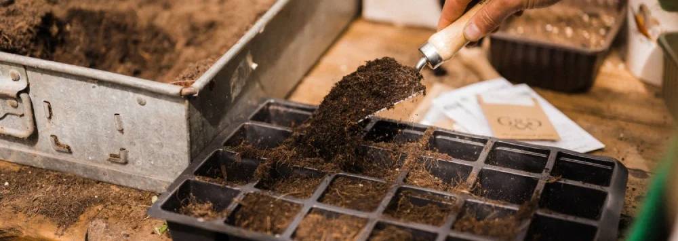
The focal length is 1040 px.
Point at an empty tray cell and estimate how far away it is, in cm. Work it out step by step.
Position in the image: (201, 200)
Endpoints: (162, 204), (237, 194)
Span in the image = sqrt((237 - 162)**2 + (204 - 194)**2) = 76 px
True span ~ 5.6 cm
Depth = focal length * true span / span in the image = 1040 * 5.6 / 76 = 76.6 cm
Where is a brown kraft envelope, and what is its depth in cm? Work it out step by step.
Position in the image: (519, 121)
Endpoints: (481, 108), (559, 136)
Span in the image = sqrt((559 - 481)**2 + (136 - 108)**2) = 83 px
True span ~ 7.2 cm
Depth = focal length * true span / span in the image = 1040 * 7.2 / 83 = 90.2 cm
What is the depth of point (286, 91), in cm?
97.8
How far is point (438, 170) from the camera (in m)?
0.799
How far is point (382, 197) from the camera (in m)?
0.749
